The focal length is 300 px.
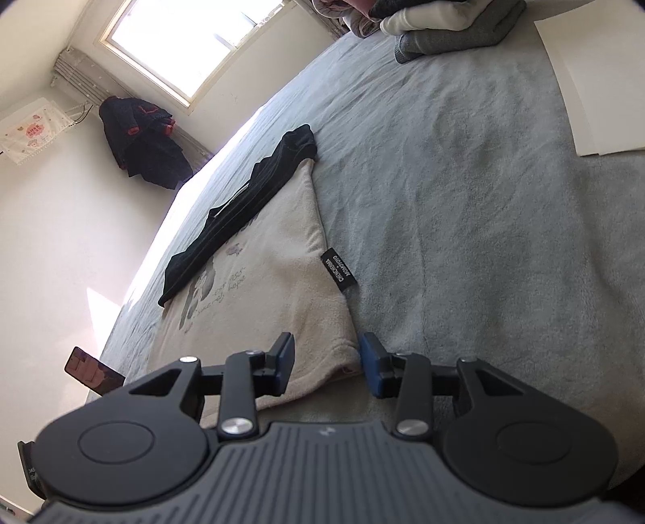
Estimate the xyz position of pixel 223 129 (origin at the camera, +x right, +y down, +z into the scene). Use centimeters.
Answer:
(-96.3, -131.4, 252.0)

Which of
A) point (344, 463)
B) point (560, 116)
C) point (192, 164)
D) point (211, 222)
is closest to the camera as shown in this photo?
point (344, 463)

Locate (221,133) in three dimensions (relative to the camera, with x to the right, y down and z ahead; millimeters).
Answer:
(-993, -1281, 2547)

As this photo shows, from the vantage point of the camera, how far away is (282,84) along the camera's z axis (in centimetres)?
224.7

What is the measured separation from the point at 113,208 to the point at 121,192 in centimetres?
21.0

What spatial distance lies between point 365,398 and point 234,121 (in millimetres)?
2873

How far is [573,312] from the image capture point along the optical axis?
85 mm

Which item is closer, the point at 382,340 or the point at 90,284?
the point at 382,340

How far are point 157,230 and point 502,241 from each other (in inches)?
104.31

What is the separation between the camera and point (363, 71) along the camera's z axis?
1.582 feet

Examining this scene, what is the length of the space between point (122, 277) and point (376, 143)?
2.212 metres

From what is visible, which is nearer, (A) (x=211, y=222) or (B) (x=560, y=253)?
(B) (x=560, y=253)

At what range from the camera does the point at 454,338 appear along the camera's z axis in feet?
0.398

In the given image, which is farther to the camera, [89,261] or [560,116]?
[89,261]

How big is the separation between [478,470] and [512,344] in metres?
0.075

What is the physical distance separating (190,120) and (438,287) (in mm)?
3008

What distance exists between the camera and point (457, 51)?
27.9 cm

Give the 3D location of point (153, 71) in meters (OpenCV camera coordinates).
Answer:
(-1.667, -1.901, 2.092)

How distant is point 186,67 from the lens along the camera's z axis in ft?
6.996

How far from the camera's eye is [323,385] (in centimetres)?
14.4

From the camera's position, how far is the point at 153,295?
2.340ft

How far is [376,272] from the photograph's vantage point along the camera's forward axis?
18.1 centimetres

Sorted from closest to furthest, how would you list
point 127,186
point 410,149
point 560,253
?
point 560,253 → point 410,149 → point 127,186
